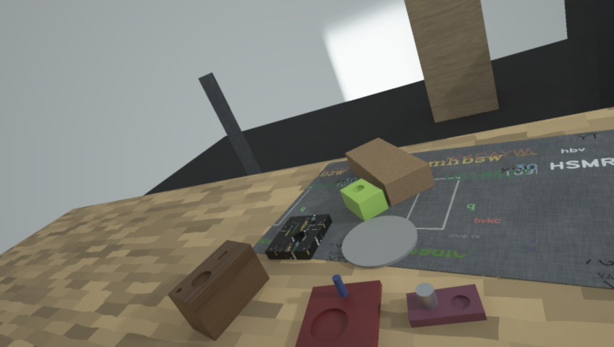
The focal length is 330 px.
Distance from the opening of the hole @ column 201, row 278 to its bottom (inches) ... 0.2
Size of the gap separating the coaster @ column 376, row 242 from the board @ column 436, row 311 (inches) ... 2.1
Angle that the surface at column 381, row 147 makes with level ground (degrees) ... 0
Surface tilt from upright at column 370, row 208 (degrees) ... 0
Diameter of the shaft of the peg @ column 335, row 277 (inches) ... 0.4
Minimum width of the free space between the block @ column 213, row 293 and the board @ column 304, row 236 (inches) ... 1.2
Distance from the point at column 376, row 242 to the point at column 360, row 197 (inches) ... 3.0
